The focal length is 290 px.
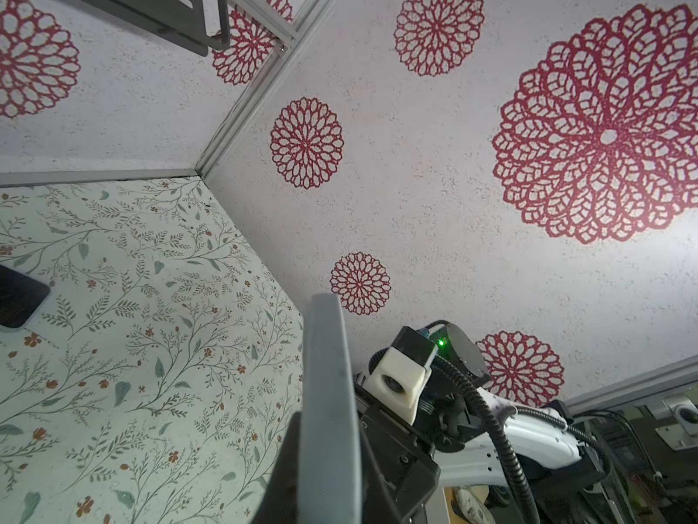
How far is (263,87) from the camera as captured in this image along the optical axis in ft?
2.38

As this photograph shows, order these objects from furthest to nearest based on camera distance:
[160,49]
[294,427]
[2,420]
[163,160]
1. [163,160]
2. [160,49]
3. [2,420]
4. [294,427]

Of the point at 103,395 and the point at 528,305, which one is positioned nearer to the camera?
the point at 103,395

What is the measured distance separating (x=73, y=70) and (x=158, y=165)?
309 millimetres

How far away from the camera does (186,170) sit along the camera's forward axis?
0.79 metres

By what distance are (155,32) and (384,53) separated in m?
0.47

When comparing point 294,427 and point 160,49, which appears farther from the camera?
point 160,49

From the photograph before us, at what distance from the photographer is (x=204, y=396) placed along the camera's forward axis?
484 mm

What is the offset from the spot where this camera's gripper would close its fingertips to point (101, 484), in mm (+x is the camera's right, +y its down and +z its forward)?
(-292, 204, 238)

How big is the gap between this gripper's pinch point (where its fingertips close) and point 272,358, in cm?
59.5

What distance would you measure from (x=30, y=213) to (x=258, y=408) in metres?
0.49

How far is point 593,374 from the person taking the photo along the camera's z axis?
716 mm

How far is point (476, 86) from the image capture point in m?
0.63

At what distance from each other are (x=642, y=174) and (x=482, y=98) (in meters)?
0.32

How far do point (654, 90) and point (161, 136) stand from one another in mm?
972

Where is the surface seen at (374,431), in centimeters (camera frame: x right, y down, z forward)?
(2.0, 13.2, 24.7)

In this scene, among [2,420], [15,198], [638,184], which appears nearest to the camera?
[2,420]

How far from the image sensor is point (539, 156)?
2.070ft

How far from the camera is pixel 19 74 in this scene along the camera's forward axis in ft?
1.19

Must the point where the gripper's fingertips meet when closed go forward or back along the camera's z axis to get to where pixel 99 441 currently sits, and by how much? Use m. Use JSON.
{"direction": "forward", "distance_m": 0.256}

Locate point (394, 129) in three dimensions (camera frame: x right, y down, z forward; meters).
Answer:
(0.099, -0.287, 0.689)

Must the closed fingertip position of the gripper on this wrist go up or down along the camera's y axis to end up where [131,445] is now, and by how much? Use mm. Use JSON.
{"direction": "down", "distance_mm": 183}

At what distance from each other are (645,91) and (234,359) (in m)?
0.88

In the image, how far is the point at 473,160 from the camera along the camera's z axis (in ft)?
2.18

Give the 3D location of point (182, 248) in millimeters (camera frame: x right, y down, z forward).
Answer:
(-368, -28, 613)

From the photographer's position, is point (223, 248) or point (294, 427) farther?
point (223, 248)

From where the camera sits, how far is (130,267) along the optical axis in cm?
50.0
